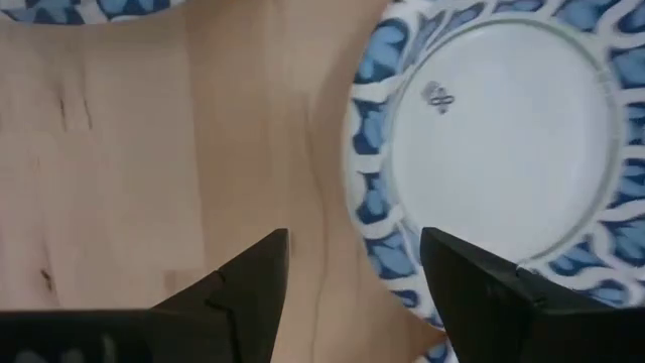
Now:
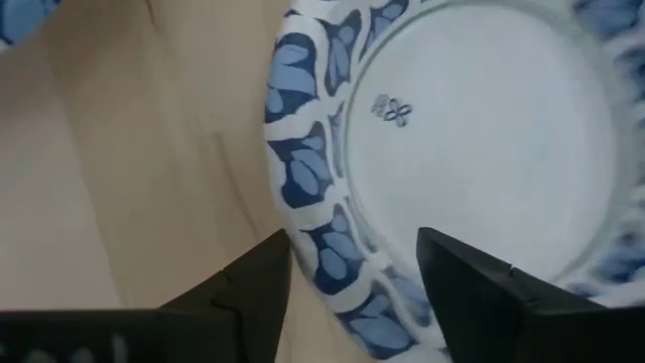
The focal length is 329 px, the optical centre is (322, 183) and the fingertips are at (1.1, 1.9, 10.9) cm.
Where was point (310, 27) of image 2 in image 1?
[411, 17]
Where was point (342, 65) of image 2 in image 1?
[416, 50]
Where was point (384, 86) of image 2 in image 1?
[439, 75]
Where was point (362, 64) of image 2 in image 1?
[427, 53]
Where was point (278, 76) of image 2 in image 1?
[376, 49]
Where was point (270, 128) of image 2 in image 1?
[358, 89]
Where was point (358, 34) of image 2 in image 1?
[436, 29]
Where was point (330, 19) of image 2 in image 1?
[427, 14]
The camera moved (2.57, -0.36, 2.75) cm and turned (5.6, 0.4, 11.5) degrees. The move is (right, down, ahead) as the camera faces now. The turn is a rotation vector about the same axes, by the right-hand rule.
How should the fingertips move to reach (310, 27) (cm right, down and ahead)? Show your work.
Match in image 1: (411, 17)
Lens distortion: small
Without the rotation = (411, 17) rotated by (-5.6, -0.4, -11.5) degrees = (375, 42)
Shift in x = 375 - 310 = 65 px
Pixels from centre = 375 - 322 = 53 px
Depth = (focal length * move right - pixels from centre * move ahead) / shift = (329 * 2.57 - 53 * 2.75) / 65 = (845.53 - 145.75) / 65 = 699.78 / 65 = 10.8 cm
Right of the camera = (x - centre x) * depth / focal length = (310 - 322) * 10.8 / 329 = -0.4 cm
Down from the camera = (y - centre y) * depth / focal length = (27 - 183) * 10.8 / 329 = -5.1 cm
Offset = (right, down, depth) - fingertips = (-0.4, -5.1, 10.8) - (1.1, 1.9, 10.9) = (-1.5, -7.0, -0.1) cm
Between the fingers? no
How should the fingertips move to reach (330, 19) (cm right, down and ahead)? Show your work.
Match in image 1: (427, 14)
Lens distortion: small
Without the rotation = (427, 14) rotated by (-5.6, -0.4, -11.5) degrees = (389, 37)
Shift in x = 389 - 330 = 59 px
Pixels from centre = 389 - 322 = 67 px
Depth = (focal length * move right - pixels from centre * move ahead) / shift = (329 * 2.57 - 67 * 2.75) / 59 = (845.53 - 184.25) / 59 = 661.28 / 59 = 11.2 cm
Right of the camera = (x - centre x) * depth / focal length = (330 - 322) * 11.2 / 329 = 0.3 cm
Down from the camera = (y - centre y) * depth / focal length = (19 - 183) * 11.2 / 329 = -5.6 cm
Offset = (right, down, depth) - fingertips = (0.3, -5.6, 11.2) - (1.1, 1.9, 10.9) = (-0.8, -7.5, 0.3) cm
Between the fingers? no
